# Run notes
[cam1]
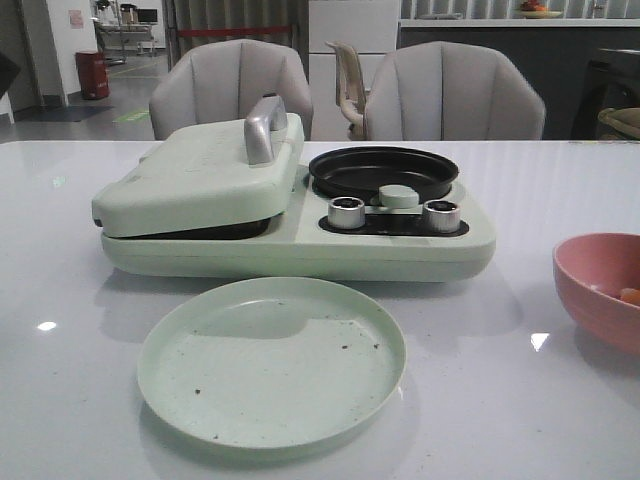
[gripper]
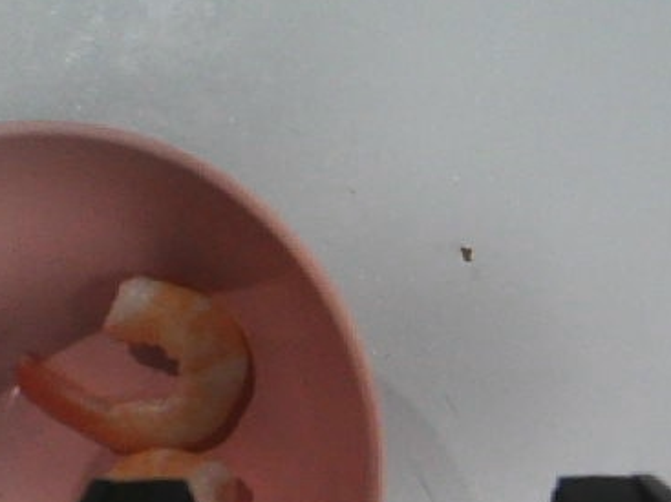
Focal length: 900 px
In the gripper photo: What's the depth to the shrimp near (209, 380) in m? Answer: roughly 0.217 meters
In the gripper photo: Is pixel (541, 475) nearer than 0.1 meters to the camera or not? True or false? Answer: false
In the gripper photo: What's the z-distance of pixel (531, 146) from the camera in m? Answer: roughly 0.239 meters
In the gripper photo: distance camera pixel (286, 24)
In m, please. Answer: roughly 0.247 meters
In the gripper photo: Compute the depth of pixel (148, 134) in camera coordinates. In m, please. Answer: roughly 0.243 meters
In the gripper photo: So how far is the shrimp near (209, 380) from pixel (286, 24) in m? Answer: roughly 0.098 meters
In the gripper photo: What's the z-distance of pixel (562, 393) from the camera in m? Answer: roughly 0.229 meters
